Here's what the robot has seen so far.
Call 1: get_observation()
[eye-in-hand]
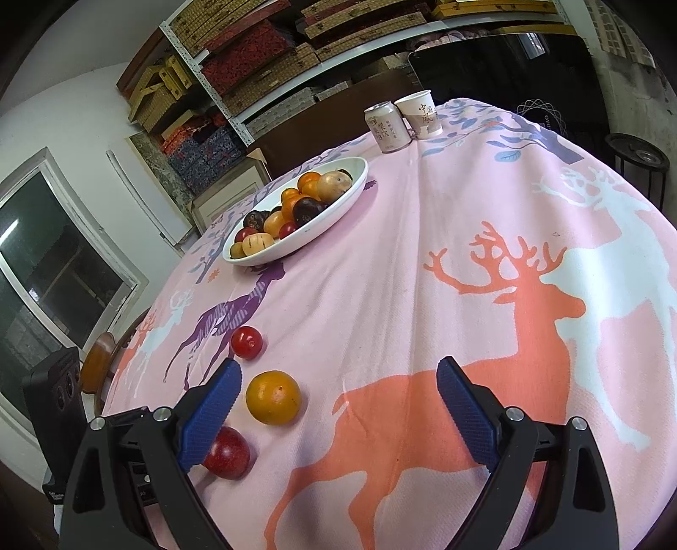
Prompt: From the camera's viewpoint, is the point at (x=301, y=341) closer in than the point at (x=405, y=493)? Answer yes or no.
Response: No.

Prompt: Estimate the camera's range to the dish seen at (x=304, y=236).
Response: 281 millimeters.

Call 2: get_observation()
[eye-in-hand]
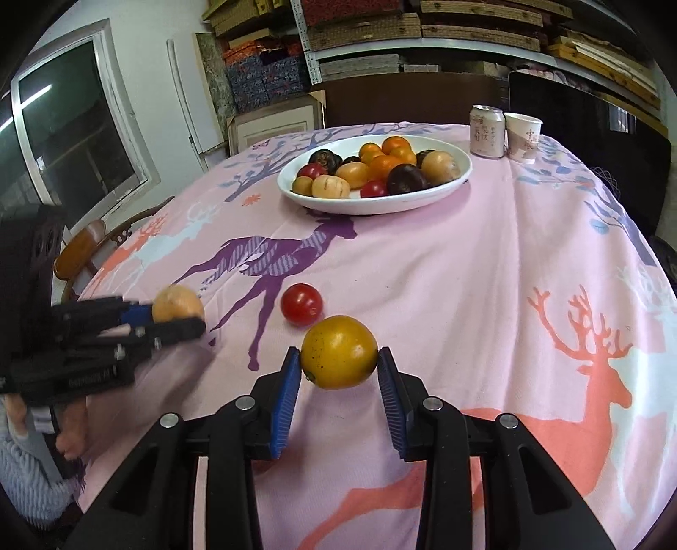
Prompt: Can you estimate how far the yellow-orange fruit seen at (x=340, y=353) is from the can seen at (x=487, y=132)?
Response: 428 millimeters.

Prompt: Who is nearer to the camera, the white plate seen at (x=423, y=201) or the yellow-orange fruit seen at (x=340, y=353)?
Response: The yellow-orange fruit.

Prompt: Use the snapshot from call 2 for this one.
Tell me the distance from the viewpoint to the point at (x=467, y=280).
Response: 187 millimeters.

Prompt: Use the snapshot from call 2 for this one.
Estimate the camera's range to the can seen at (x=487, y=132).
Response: 321 millimeters.

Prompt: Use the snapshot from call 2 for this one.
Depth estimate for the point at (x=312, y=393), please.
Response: 150 millimeters.

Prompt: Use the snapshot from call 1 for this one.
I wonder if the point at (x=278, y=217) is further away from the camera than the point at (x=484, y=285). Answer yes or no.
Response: Yes.

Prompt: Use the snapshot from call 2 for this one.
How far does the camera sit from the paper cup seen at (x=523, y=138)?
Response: 298 millimeters.

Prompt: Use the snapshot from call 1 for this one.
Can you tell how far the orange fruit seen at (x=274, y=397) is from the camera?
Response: 145 millimeters.

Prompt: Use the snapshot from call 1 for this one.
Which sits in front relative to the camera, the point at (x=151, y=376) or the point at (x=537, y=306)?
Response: The point at (x=537, y=306).

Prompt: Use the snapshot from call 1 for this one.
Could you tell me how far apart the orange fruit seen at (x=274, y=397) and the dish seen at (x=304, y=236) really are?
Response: 184 millimeters.

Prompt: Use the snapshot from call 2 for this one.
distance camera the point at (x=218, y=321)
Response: 207 millimeters.

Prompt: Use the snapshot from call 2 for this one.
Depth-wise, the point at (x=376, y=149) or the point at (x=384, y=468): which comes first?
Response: The point at (x=384, y=468).

